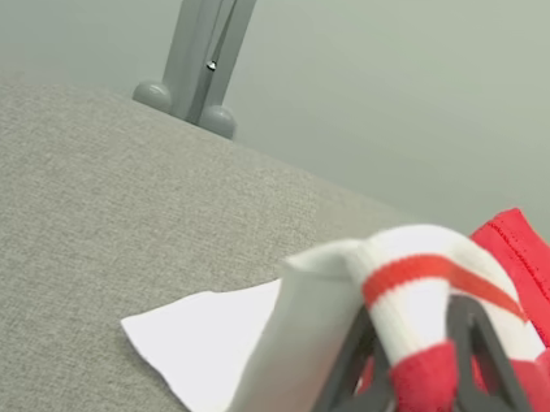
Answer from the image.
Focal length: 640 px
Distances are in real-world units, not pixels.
The estimated distance from the spot at (x=63, y=7) to the spot at (x=291, y=22) is 22 cm.
From the viewpoint, the spot at (x=118, y=351) is farther than the spot at (x=434, y=394) by approximately 16 cm.
The real-world distance between the spot at (x=25, y=11) and the spot at (x=434, y=394) is approximately 70 cm.
The camera is separated from the spot at (x=541, y=43) by 63 cm.
